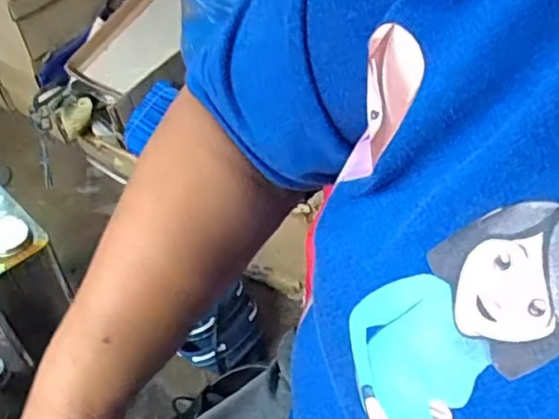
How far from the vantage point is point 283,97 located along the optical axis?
10.88 inches

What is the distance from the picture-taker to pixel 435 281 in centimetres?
17.6

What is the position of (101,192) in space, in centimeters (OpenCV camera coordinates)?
(-32.4, -2.8, 107.1)

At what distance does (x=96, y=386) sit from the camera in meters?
0.288

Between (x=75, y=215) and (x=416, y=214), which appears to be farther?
(x=75, y=215)

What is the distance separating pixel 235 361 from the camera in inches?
32.09

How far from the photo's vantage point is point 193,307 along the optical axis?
0.315 metres

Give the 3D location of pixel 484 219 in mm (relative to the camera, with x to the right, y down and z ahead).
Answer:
(58, 3, 170)

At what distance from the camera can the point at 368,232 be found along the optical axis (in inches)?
7.85

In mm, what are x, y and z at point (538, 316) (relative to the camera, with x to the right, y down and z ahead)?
(70, 30, 161)

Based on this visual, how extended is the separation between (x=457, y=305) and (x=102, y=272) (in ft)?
0.655

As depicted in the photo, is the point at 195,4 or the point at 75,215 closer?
the point at 195,4

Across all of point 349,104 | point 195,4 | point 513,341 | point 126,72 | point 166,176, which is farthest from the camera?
point 126,72

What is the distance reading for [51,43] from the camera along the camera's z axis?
40.58 inches

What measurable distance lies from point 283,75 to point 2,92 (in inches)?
41.82

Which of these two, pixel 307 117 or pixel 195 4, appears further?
pixel 195 4

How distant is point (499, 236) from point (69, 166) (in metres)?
1.065

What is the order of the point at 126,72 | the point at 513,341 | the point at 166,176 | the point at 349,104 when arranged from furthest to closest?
the point at 126,72, the point at 166,176, the point at 349,104, the point at 513,341

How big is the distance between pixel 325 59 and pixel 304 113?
0.035m

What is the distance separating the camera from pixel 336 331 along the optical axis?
0.684ft

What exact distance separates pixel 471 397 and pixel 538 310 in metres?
0.031

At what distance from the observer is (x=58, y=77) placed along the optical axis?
103.0 centimetres

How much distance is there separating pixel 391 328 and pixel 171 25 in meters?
1.055
